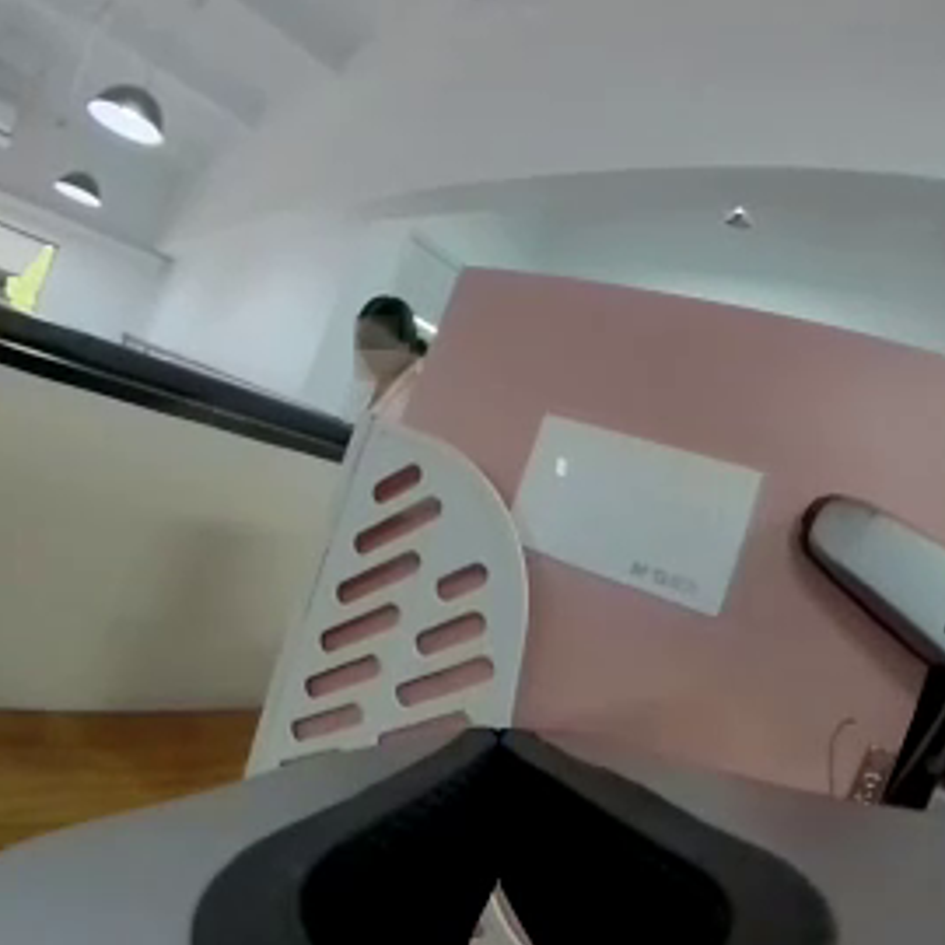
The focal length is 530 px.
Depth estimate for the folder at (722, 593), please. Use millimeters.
~164 mm
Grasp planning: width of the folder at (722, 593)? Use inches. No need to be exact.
~2 in
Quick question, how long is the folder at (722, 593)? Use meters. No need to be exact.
~0.08 m
